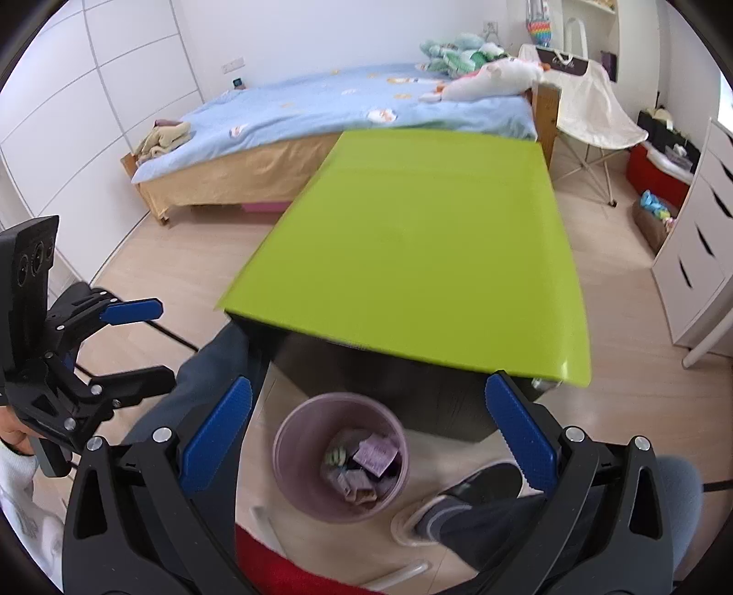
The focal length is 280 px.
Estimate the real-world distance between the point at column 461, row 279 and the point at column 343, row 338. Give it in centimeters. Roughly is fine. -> It comes to 14 cm.
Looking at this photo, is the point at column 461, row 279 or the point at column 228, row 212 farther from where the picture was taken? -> That's the point at column 228, row 212.
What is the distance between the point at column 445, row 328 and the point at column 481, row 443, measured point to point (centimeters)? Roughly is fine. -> It comes to 41 cm.
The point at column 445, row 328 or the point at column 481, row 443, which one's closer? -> The point at column 445, row 328 is the nearer one.
